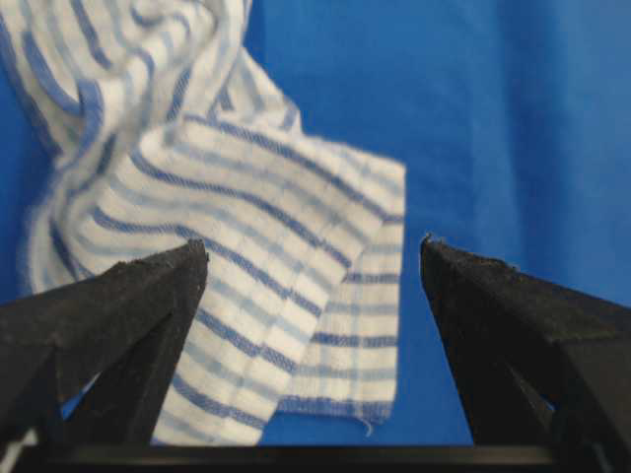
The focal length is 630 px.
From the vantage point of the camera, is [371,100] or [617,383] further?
[371,100]

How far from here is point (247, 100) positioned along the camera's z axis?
28.9 centimetres

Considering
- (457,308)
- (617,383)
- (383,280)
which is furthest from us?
(383,280)

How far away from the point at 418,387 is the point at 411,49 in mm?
158

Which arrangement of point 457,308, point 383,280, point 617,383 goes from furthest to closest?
point 383,280 > point 457,308 > point 617,383

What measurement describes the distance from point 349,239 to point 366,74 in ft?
0.276

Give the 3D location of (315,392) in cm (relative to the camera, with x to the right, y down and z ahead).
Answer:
(0.5, 6.4, 25.1)

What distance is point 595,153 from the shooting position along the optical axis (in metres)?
0.284

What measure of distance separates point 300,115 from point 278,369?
0.382 feet

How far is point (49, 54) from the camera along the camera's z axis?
0.292m

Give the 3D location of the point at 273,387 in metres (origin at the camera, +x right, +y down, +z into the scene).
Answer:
(-0.012, 0.061, 0.245)

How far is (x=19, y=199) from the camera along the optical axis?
280 millimetres

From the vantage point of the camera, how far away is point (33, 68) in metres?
0.290

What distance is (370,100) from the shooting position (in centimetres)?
29.3

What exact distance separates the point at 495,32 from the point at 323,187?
0.121 m

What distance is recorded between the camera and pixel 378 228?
0.888ft

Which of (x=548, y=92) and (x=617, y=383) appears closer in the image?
(x=617, y=383)

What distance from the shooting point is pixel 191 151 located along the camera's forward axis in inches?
10.49

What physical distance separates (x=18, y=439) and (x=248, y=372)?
0.160 m

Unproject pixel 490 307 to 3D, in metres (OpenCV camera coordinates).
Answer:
(0.034, 0.014, 0.113)

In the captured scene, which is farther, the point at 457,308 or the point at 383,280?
the point at 383,280

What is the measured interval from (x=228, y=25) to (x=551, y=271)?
181 millimetres

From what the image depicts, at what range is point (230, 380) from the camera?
0.793 ft
